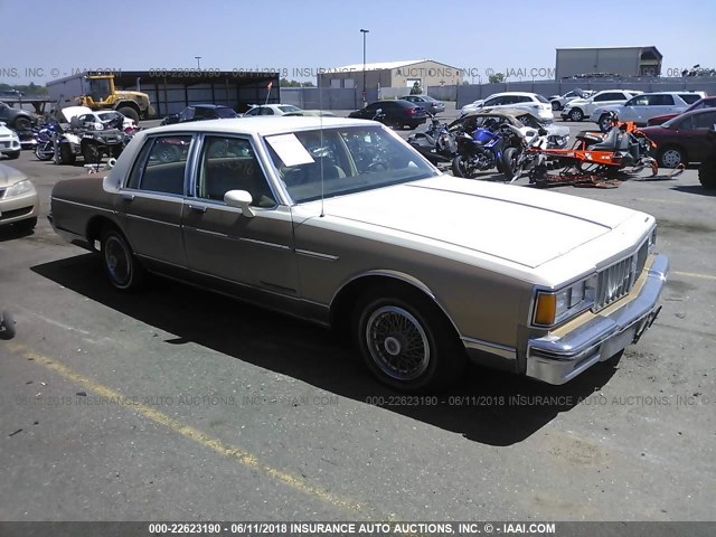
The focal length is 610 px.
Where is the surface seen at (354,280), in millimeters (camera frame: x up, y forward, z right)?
(-73, 3795, -24)

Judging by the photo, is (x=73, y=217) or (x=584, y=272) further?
(x=73, y=217)

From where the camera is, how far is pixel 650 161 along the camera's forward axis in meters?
12.8

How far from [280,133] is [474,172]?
32.0ft

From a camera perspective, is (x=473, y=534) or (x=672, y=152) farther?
(x=672, y=152)

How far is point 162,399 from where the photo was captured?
390cm

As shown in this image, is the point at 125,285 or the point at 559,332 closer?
the point at 559,332

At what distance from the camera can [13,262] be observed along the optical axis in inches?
287

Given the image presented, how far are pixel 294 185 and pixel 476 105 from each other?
95.5 feet

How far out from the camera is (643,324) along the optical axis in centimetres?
378

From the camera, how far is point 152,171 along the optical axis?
5.32m

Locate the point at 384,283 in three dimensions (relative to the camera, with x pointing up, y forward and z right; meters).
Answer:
(-0.09, 3.72, 0.16)

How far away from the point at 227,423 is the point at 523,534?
176cm

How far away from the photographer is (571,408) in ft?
12.1

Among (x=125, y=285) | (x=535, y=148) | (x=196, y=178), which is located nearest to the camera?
(x=196, y=178)

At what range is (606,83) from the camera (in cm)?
4600

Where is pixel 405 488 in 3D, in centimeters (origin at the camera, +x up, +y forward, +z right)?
(-107, 298, 23)

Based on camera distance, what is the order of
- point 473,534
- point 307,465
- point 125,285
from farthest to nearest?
point 125,285
point 307,465
point 473,534

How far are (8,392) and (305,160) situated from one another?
2.54 metres

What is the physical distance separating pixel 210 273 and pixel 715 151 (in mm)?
10270

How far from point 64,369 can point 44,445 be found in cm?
103

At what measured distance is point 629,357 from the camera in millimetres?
4328

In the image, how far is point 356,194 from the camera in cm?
443
